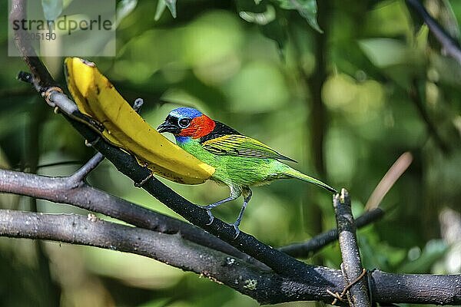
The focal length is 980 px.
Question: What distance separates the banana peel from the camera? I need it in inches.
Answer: roughly 23.5 inches

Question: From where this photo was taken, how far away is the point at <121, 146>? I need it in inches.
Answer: roughly 24.2 inches

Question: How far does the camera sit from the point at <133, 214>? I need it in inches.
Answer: roughly 33.2 inches

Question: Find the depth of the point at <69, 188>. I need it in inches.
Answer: roughly 31.0 inches

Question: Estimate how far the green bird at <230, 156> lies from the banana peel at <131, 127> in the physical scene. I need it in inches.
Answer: roughly 5.0 inches

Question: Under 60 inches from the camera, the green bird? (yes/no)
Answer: yes

